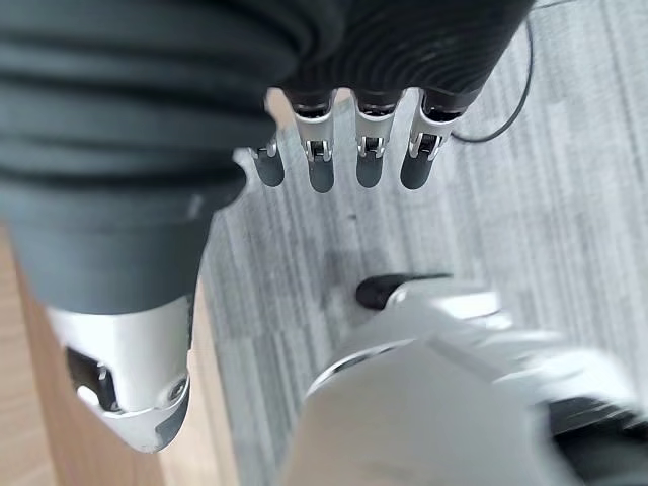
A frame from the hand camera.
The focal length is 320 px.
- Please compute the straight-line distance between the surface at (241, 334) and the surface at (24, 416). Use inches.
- 16.4 in
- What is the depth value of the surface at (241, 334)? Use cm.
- 65.0 cm
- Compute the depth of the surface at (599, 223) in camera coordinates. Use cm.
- 56.2 cm
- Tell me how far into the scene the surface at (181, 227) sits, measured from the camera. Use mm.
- 60 mm
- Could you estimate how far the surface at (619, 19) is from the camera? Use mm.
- 561 mm
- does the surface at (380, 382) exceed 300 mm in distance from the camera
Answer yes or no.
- no
